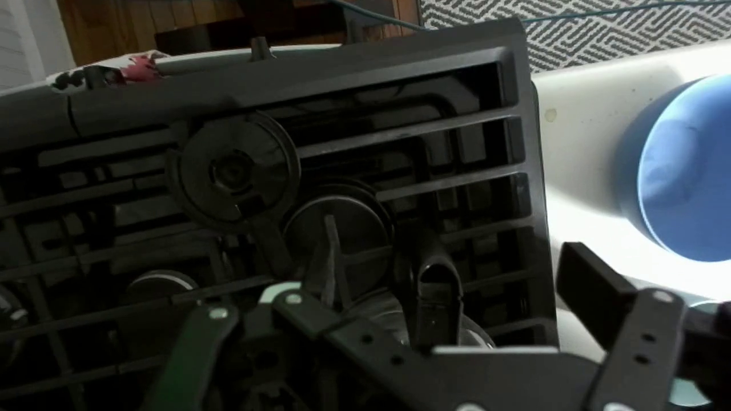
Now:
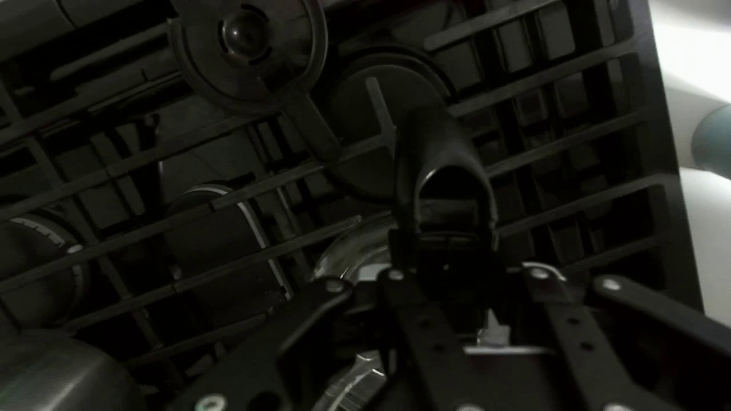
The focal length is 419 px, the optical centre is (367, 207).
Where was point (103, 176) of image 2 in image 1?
[73, 263]
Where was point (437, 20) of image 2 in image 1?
[389, 167]
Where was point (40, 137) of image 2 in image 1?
[17, 219]
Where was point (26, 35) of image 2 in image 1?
[30, 134]
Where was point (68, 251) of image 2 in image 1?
[12, 316]
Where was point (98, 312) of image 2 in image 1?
[35, 385]
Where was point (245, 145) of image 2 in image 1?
[212, 252]
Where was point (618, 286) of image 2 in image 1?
on the gripper
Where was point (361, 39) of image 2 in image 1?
[326, 171]
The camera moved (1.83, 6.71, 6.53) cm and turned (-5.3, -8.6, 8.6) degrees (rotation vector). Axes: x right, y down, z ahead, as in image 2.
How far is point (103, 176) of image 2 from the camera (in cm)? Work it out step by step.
In image 1: (73, 263)
Lens distortion: small
Corrected for the turn = (73, 263) rotated by (5.3, 8.6, -8.6) degrees = (168, 256)
Disparity in y = 256 − 176 = 80 px
Pixels from centre = 256 − 207 = 49 px
Depth = (focal length × move down − pixels from centre × move ahead) / disparity = (419 × 6.71 − 49 × 6.53) / 80 = (2811.49 − 319.97) / 80 = 2491.52 / 80 = 31.1 cm
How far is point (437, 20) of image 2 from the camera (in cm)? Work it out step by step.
In image 1: (389, 167)
Lens distortion: small
Corrected for the turn = (389, 167) rotated by (5.3, 8.6, -8.6) degrees = (444, 119)
Disparity in y = 119 − 20 = 99 px
Pixels from centre = 119 − 207 = -88 px
Depth = (focal length × move down − pixels from centre × move ahead) / disparity = (419 × 6.71 − (-88) × 6.53) / 99 = (2811.49 − (-574.64)) / 99 = 3386.13 / 99 = 34.2 cm
